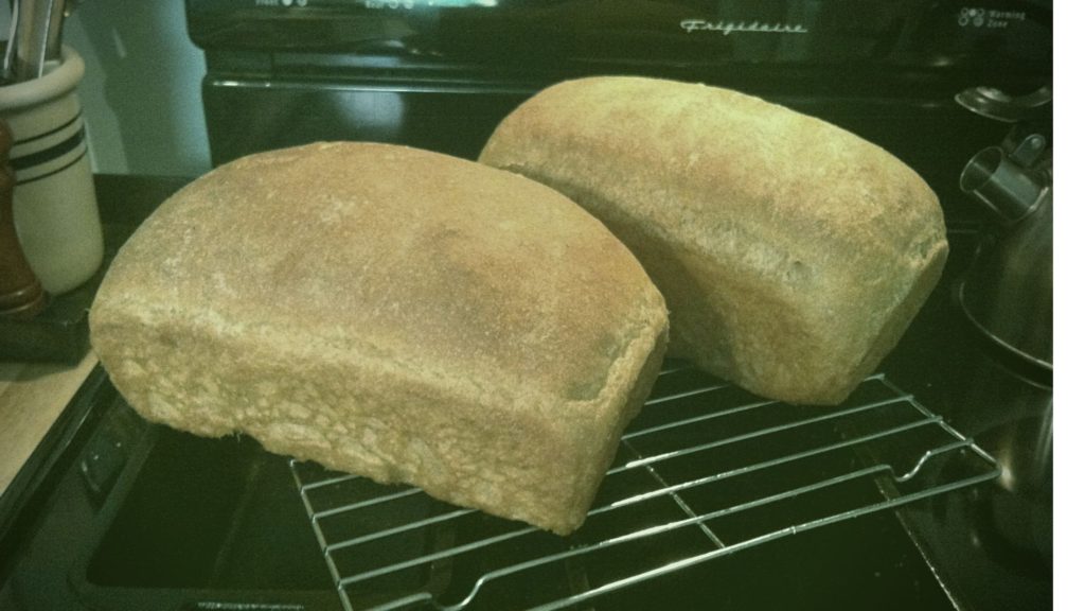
Along the camera's viewing axis, pixel [81, 455] is 52.3 centimeters out.
Pixel [958, 70] appears at a camera distance of 66.2 centimeters.
Of pixel [984, 366] and pixel [306, 316], the camera is closer to pixel [306, 316].
The range from the camera to the baked bread loaf near [390, 325] is 48.7 centimeters.
